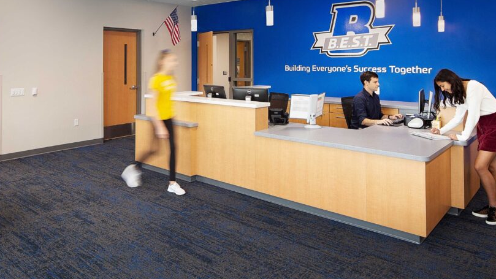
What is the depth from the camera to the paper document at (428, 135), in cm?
390.2
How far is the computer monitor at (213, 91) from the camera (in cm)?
548.8
